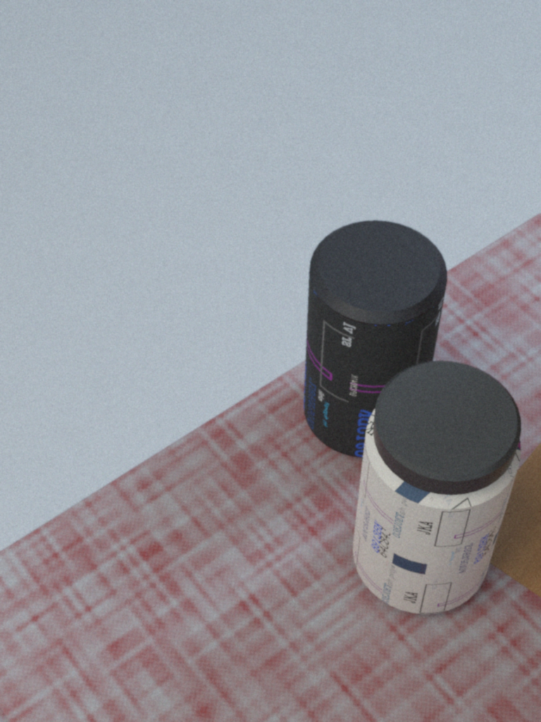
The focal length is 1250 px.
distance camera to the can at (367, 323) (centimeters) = 57.7
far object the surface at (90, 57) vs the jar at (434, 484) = surface at (90, 57)
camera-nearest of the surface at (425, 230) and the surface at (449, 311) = surface at (449, 311)
